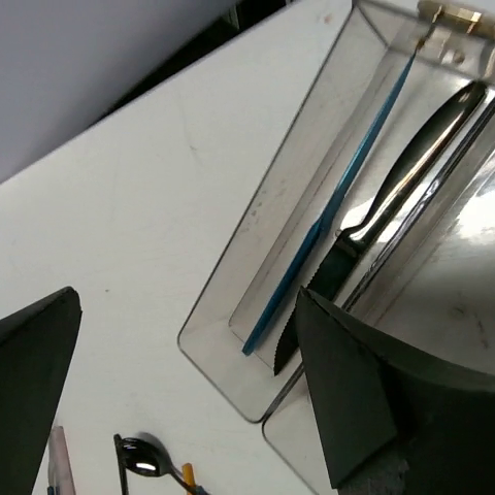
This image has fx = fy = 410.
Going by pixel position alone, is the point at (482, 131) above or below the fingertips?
Above
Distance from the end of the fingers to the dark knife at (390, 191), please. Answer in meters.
0.156 m
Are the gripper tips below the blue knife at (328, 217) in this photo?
Yes
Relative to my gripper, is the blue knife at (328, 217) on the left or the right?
Right
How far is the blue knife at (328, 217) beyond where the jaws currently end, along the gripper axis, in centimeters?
10.3 cm
